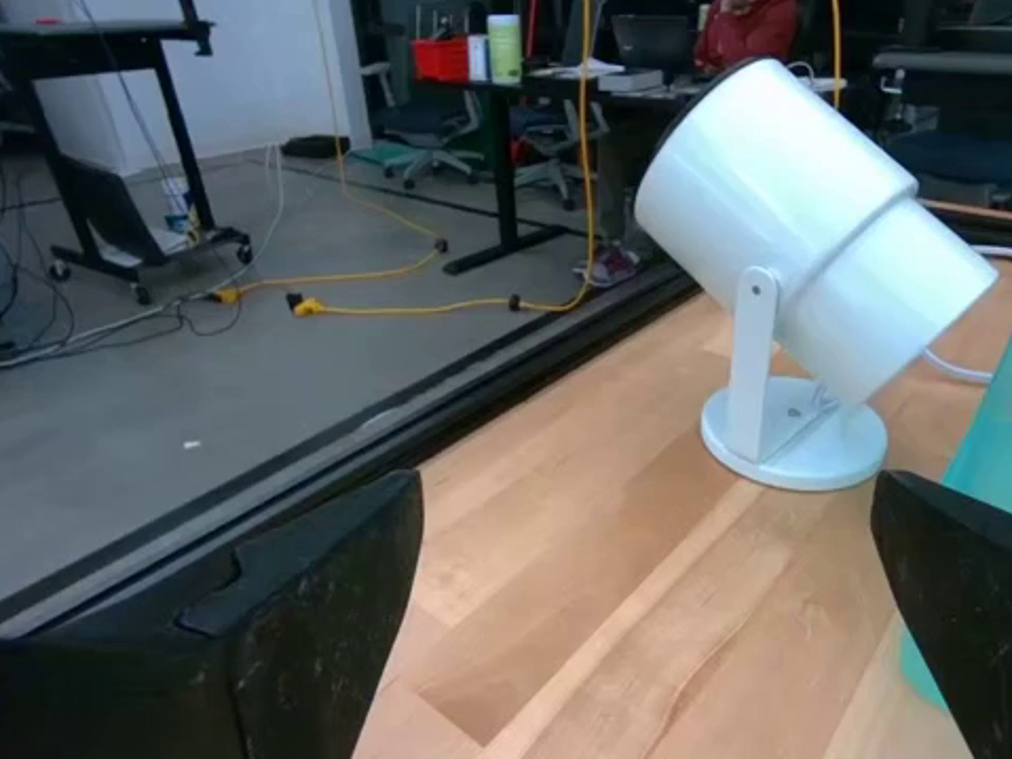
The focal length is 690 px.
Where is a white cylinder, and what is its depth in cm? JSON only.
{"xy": [776, 195], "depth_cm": 30.1}
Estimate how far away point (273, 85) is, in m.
3.511
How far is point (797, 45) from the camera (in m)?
2.099
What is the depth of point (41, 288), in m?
2.347
